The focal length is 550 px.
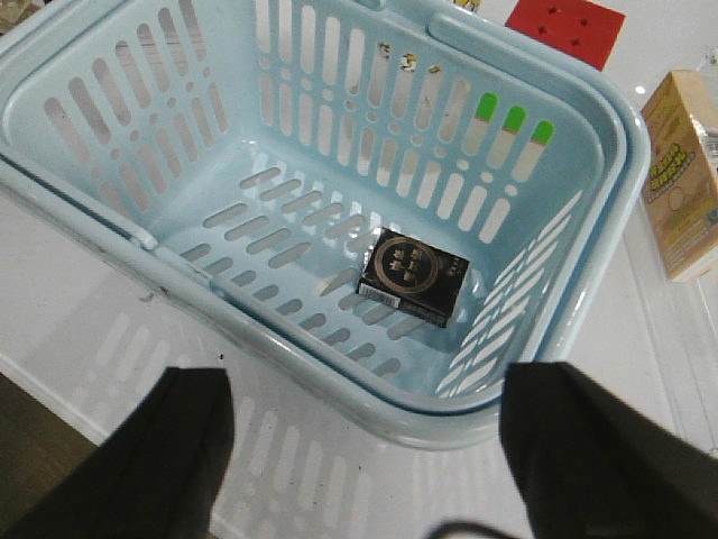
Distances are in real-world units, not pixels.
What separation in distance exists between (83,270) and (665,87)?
1.621 feet

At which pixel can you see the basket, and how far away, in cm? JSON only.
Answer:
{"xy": [102, 225], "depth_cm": 24.9}

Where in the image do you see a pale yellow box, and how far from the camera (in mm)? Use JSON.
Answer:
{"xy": [684, 168], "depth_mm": 437}

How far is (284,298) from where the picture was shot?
1.389 feet

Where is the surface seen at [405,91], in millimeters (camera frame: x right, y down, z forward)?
(33, -110, 369)

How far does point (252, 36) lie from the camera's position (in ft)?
1.328

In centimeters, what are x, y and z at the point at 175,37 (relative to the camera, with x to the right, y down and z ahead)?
(-11.9, -14.5, 36.8)

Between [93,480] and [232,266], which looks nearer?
[93,480]

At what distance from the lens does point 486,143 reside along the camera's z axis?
36.4 centimetres

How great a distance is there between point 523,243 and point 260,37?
23.9cm

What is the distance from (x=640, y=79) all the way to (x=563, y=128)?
0.317m

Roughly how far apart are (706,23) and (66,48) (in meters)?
0.652

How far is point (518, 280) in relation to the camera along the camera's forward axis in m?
0.329

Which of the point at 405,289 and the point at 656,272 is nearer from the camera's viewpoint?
the point at 405,289

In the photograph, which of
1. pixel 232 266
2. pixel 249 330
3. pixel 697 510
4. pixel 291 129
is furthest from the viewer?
pixel 291 129

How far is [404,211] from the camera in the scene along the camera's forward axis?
0.460 m

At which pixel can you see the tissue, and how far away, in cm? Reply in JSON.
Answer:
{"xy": [414, 275], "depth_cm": 41.0}

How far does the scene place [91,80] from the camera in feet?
1.070

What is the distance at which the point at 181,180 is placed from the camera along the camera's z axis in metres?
0.446

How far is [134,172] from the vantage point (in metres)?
0.395

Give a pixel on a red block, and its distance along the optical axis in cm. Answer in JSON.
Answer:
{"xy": [563, 27], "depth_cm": 46.6}
